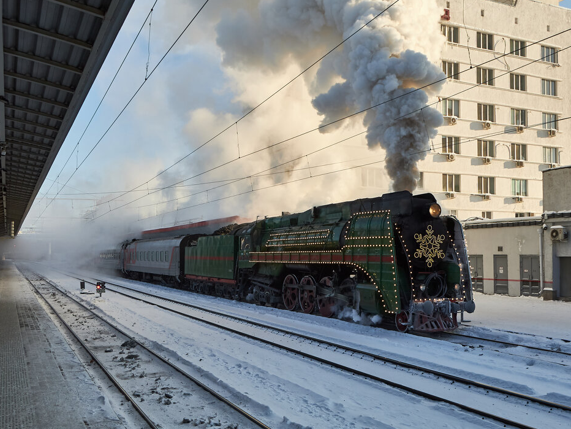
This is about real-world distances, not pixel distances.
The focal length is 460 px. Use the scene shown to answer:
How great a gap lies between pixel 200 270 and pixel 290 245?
8430 millimetres

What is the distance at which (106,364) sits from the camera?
310 inches

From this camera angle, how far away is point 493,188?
32345mm

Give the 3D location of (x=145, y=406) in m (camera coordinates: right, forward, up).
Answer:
(-1.73, 5.83, -2.38)

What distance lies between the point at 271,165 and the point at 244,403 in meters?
22.1

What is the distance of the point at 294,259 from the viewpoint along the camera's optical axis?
44.6ft

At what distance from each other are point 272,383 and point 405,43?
39.5 feet

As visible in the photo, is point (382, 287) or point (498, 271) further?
point (498, 271)

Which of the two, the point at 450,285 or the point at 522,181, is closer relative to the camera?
the point at 450,285

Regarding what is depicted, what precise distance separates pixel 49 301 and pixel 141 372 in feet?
41.8

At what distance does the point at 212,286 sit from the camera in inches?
822

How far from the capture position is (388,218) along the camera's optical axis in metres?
10.4

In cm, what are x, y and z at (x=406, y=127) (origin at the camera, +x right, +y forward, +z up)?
(359, 1365, 258)

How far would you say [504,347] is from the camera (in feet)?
29.2

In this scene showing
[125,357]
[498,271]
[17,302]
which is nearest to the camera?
[125,357]

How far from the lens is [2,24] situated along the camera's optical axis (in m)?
6.09

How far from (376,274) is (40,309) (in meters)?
11.4

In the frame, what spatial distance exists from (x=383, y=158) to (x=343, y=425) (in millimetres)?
24742

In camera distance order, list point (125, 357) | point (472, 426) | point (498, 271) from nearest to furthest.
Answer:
point (472, 426) → point (125, 357) → point (498, 271)

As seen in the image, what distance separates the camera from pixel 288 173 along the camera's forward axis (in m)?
27.4

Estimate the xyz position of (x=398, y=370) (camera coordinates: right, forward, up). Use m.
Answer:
(1.80, 7.27, -2.48)

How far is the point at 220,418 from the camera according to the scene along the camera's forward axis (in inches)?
214

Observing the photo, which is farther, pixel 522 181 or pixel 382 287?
pixel 522 181
